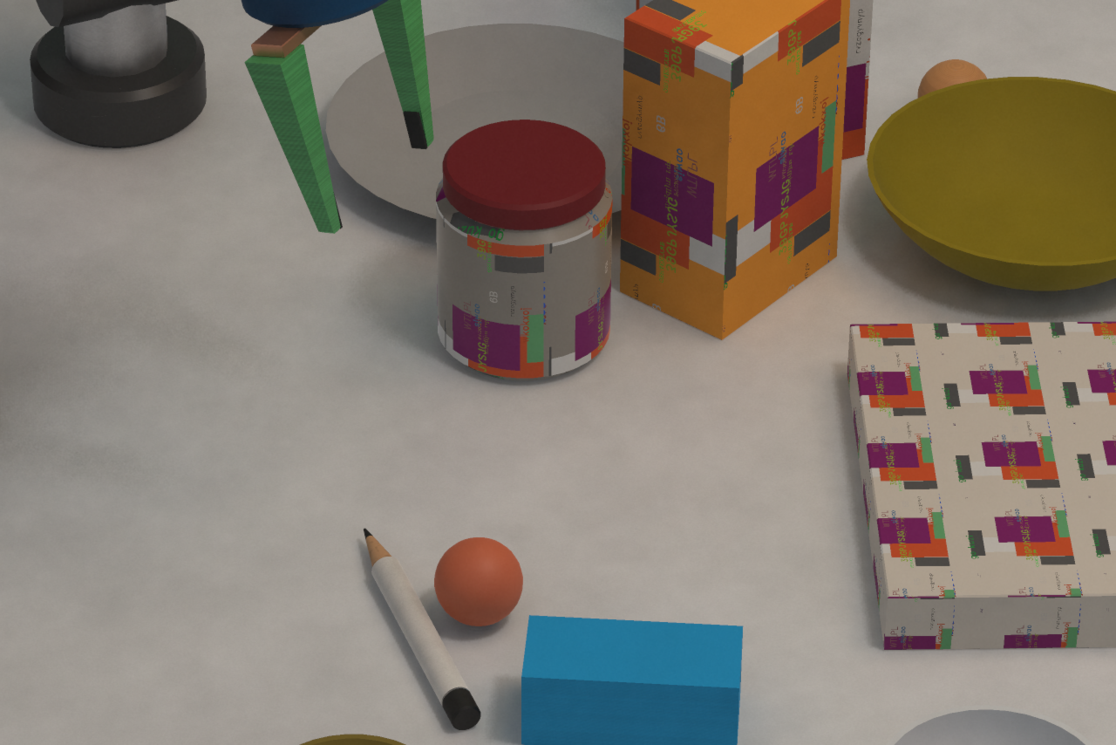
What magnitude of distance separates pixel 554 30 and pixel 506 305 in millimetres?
306

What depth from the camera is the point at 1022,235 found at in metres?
2.23

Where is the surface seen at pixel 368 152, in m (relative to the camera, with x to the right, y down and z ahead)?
(-0.100, -0.116, 2.274)

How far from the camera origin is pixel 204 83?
2.32 metres

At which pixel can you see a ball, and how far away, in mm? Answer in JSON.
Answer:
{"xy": [479, 581], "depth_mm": 1951}

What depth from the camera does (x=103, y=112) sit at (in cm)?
228.2

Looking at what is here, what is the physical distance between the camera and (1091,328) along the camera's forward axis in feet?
6.94

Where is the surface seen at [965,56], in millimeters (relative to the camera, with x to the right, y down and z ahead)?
(225, -174, 2379)

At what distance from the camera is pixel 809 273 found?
7.230 feet

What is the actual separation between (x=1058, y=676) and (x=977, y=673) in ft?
0.12

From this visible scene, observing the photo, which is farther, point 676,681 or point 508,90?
point 508,90

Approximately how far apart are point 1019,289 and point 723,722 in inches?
14.92

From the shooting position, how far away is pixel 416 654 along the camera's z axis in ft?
6.40

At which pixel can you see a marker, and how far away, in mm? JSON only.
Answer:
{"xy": [422, 637], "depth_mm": 1950}

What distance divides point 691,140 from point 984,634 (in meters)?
0.30

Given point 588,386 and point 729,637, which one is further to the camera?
point 588,386

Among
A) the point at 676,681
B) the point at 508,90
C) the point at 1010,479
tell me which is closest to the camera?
the point at 676,681

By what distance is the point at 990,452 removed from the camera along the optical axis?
6.674ft

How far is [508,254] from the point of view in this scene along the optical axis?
2081mm
